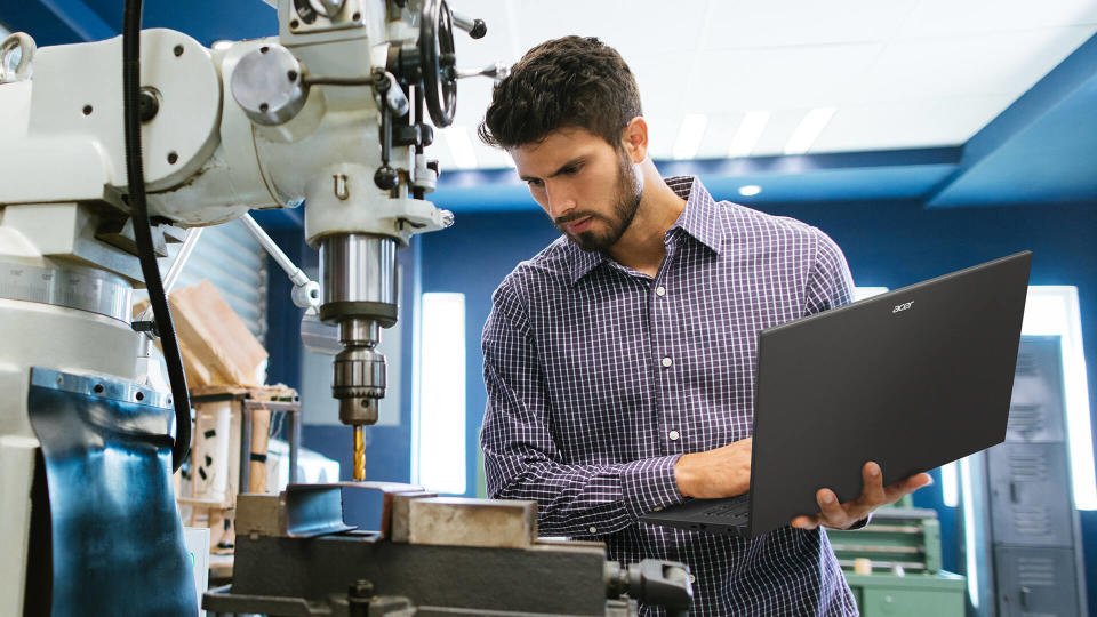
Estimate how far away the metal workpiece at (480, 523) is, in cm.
58.5
